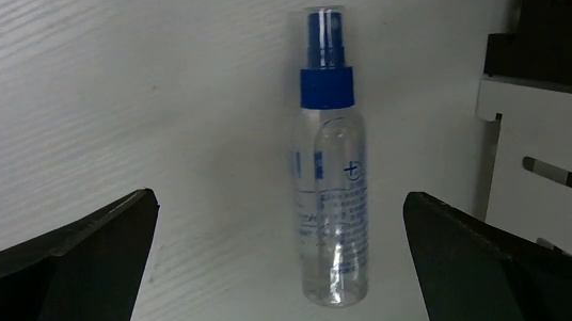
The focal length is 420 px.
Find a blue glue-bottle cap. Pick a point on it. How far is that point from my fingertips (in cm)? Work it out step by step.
Where the fingertips would meet: pixel (278, 201), depth ≈ 14.9 cm
Blue glue-bottle cap: pixel (328, 77), depth ≈ 16.8 cm
Ahead = object depth − fingertip depth = 16.8 − 14.9 = 1.9 cm
Right of the fingertips ≈ 2.0 cm
Down from the fingertips ≈ -4.7 cm
Straight-line distance = √(ahead² + right² + down²) = √(1.9² + 2.0² + (-4.7)²) = 5.4 cm
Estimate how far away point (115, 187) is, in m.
0.185
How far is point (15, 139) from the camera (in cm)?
17.1
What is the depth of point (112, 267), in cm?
11.4
